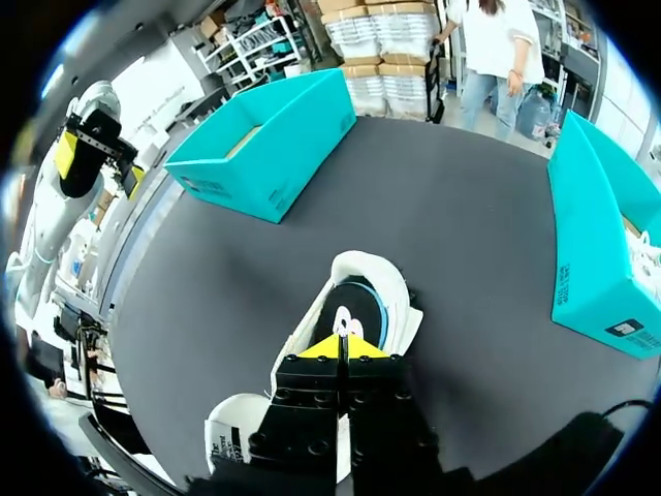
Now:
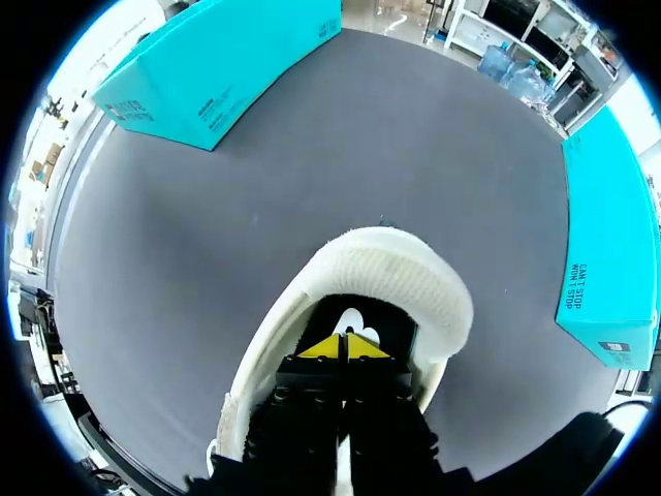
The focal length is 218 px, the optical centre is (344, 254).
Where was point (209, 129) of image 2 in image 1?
[275, 209]
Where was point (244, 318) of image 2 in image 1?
hidden
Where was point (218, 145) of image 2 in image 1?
[282, 219]
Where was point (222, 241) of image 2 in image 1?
[289, 281]
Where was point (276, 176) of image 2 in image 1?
[323, 240]
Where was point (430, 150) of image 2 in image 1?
[422, 211]
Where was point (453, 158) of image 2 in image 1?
[439, 212]
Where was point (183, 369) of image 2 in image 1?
[249, 368]
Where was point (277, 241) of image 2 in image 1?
[325, 280]
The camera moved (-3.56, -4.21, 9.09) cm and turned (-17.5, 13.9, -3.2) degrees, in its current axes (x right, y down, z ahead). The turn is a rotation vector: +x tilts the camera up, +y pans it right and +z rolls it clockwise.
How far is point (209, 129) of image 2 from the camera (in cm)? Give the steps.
Match in image 1: (275, 209)
Lens distortion: too large to triangulate
Estimated depth ≈ 15.5 cm
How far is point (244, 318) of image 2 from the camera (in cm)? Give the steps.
Match in image 1: hidden, so can't triangulate
Estimated depth ≈ 15.3 cm
